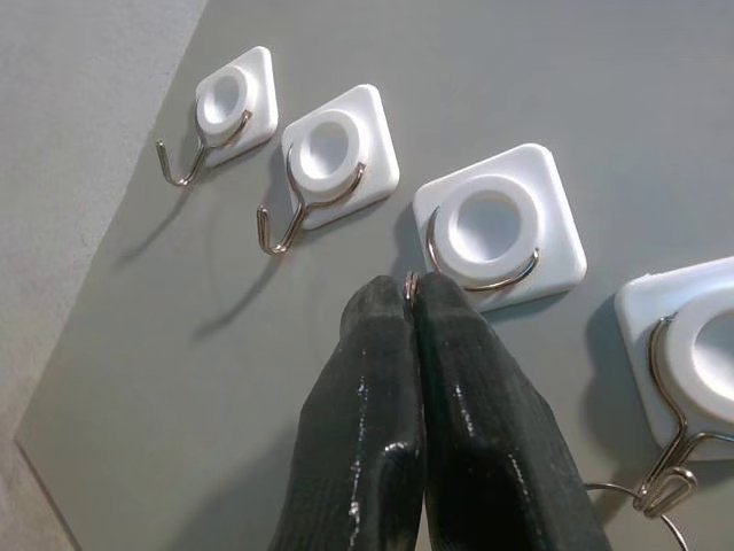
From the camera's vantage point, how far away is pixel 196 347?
19.1cm

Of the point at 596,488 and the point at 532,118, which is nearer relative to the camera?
the point at 596,488

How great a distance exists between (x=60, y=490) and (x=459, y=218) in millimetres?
234

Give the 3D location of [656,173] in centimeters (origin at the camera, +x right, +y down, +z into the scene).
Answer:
(7.2, -2.5, 11.4)

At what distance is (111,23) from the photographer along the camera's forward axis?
24.9cm

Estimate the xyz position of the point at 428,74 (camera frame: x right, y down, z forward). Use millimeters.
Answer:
(21, -66, 152)

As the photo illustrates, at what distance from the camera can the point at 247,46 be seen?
19.9cm

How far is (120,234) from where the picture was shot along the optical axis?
0.23 meters

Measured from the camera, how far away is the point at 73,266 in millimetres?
243

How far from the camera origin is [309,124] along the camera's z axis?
16.6 cm

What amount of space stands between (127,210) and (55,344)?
8.5 cm

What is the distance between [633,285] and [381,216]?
0.250ft

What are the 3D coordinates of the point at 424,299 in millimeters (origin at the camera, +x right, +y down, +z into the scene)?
(11, 4, 83)

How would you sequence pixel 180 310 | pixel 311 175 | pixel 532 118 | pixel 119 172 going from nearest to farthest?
1. pixel 532 118
2. pixel 311 175
3. pixel 180 310
4. pixel 119 172

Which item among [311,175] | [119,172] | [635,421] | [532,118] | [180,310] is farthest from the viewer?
[119,172]

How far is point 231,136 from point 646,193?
0.15 m

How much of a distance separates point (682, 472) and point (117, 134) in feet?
0.85

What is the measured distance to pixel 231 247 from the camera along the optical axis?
0.618 ft

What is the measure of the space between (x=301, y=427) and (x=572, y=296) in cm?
8.6

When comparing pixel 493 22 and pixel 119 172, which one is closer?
pixel 493 22

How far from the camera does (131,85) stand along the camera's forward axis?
23.1 centimetres

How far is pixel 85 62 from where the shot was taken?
0.26 meters

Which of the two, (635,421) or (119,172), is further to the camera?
(119,172)
